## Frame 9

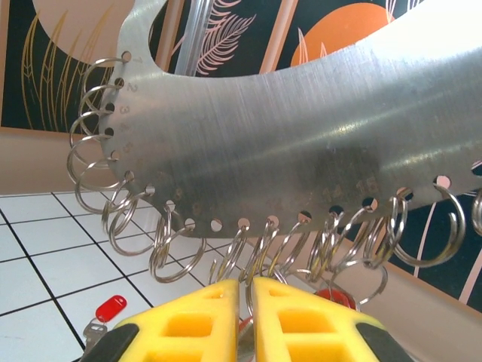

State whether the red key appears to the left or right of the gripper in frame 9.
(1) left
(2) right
(1)

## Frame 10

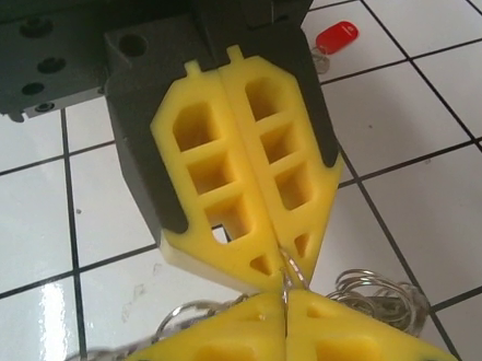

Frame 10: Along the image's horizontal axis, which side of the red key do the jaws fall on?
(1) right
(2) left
(2)

